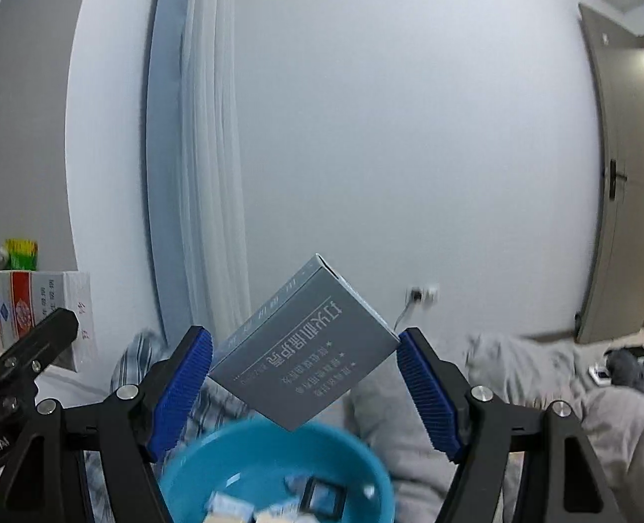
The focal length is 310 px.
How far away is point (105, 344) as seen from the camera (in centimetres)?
66.4

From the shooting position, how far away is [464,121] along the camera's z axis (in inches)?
48.24

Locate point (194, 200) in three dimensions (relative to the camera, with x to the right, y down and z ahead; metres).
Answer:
(-0.378, -0.179, 0.841)

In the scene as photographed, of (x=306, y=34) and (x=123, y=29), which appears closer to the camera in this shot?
(x=123, y=29)

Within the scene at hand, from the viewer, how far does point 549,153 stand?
121.2cm

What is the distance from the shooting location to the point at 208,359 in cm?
10.9

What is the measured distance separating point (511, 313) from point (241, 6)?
2201 millimetres

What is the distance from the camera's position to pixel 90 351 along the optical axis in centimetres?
12.5

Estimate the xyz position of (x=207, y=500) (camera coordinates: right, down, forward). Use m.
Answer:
(-0.185, 0.414, 0.378)

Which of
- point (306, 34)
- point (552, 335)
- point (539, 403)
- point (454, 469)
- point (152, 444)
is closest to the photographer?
point (152, 444)

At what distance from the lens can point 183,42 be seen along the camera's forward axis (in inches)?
26.52

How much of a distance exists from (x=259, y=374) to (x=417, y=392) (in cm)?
6.0

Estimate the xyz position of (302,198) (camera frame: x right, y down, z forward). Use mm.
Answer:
(-87, -291, 1396)

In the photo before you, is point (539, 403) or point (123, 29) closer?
point (539, 403)

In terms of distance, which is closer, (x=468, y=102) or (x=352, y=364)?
(x=352, y=364)

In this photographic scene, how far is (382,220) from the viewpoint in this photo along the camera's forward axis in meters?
1.399

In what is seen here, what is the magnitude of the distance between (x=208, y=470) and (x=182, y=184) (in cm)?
74.9

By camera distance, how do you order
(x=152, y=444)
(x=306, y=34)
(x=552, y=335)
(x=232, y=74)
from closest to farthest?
(x=152, y=444) → (x=232, y=74) → (x=306, y=34) → (x=552, y=335)

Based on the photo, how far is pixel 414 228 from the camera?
4.582 feet

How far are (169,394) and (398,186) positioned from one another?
138.4cm

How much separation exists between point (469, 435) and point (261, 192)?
142.2 cm

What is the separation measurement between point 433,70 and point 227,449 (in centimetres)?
157.7

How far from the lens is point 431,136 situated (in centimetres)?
126.4
